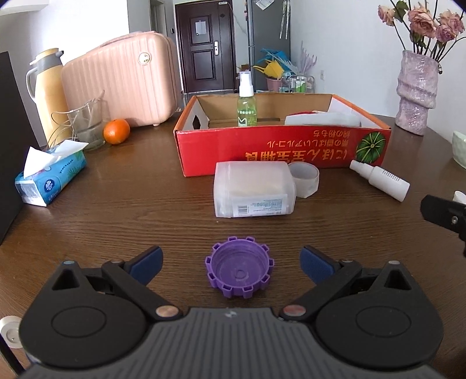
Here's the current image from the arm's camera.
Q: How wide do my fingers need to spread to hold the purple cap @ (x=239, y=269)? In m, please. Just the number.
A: 0.053
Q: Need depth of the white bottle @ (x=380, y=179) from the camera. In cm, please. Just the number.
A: 24.8
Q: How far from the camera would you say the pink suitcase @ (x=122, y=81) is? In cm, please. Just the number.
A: 41.1
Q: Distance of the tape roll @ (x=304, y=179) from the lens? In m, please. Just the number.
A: 0.244
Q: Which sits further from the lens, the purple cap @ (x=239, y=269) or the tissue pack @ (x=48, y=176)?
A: tissue pack
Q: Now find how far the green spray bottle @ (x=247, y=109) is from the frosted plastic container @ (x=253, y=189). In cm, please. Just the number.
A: 17.1
